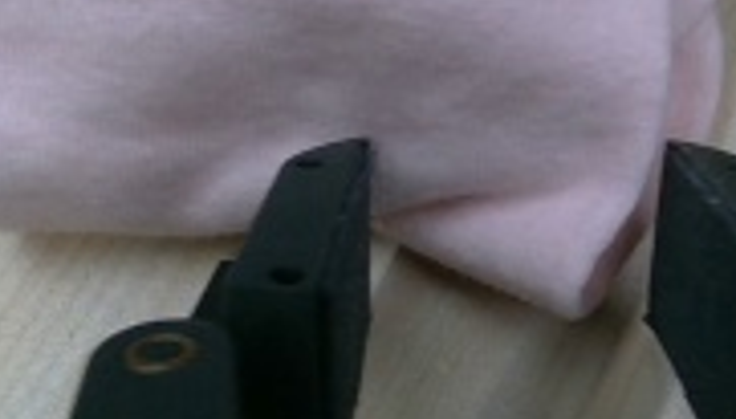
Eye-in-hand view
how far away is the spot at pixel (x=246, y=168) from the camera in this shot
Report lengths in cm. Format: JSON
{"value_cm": 9.7}
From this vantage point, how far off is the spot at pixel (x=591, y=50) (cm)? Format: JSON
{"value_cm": 9.4}
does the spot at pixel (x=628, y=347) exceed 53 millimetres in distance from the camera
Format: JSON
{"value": true}
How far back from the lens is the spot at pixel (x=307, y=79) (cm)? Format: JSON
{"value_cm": 9.6}
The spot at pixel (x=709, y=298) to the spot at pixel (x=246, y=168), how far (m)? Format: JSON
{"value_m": 0.050}
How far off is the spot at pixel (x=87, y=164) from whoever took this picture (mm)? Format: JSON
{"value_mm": 105}
